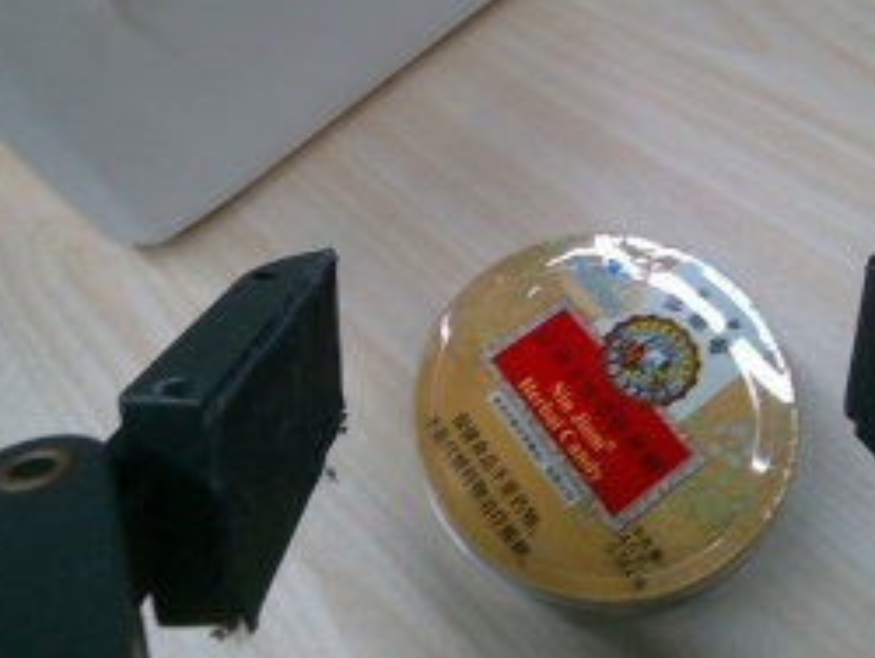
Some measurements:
A gripper closing on the tin needs an opening of about 3 inches.
